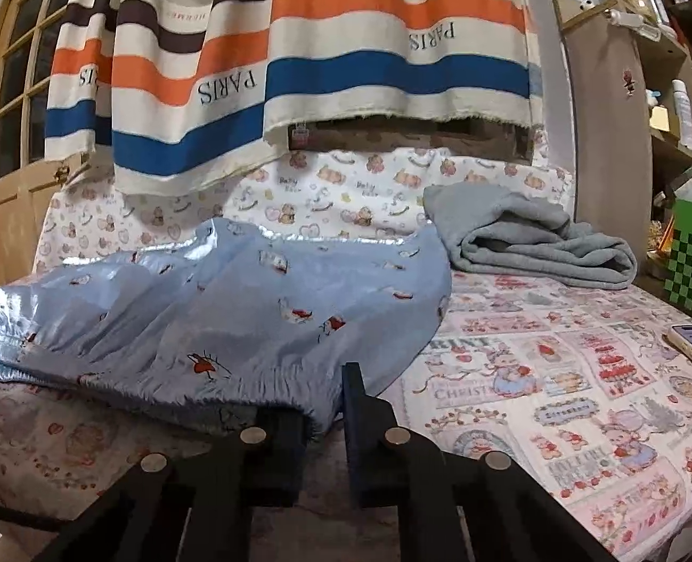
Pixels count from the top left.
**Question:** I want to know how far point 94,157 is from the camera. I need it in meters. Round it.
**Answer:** Roughly 0.46m.

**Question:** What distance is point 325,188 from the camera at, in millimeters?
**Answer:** Approximately 535mm.

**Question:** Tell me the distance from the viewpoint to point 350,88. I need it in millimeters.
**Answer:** 441mm or so.

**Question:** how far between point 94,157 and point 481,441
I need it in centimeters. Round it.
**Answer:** Roughly 72cm in a straight line.

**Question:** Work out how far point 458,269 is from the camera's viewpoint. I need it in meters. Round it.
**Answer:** About 0.35m.

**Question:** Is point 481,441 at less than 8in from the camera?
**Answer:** yes

